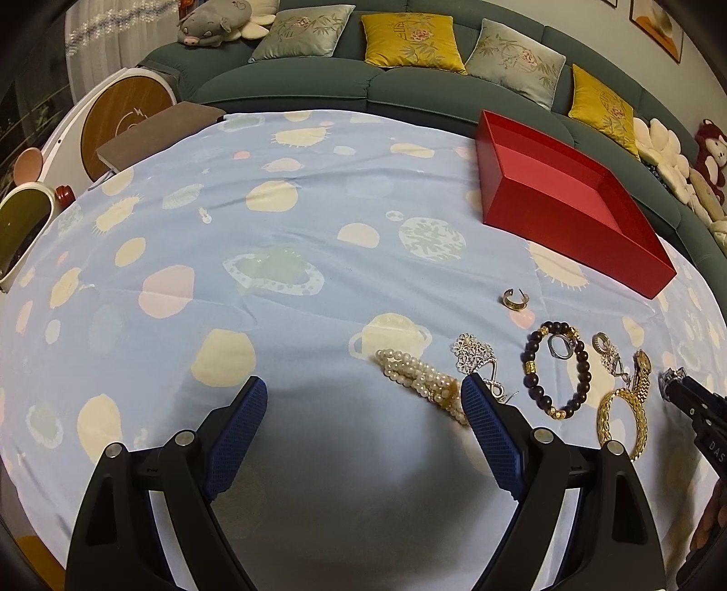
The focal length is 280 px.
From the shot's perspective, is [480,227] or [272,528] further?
[480,227]

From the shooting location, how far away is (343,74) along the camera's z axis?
0.70 metres

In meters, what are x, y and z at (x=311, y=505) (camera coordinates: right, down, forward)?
(-0.024, 0.089, 0.100)

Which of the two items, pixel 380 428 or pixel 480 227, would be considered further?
pixel 480 227

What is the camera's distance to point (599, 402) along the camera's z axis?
13.2 cm

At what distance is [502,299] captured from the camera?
17.5cm

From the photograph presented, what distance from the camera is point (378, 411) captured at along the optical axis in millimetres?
129

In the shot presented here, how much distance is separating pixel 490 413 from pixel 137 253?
26.2 cm

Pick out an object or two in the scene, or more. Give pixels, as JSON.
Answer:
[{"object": "pearl bracelet", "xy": [418, 377]}, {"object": "small gold ring", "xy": [515, 299]}]

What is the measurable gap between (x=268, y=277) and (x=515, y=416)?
0.15 m

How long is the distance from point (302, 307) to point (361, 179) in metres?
0.15

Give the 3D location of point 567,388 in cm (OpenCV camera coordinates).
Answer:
(12.7, 5.2, 13.8)

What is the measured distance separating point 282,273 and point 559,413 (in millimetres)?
189

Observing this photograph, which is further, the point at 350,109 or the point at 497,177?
the point at 350,109

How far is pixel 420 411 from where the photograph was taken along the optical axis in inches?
5.12

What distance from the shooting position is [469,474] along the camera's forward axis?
0.367ft

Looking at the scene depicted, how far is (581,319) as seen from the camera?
0.559 ft

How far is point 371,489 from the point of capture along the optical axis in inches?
4.22
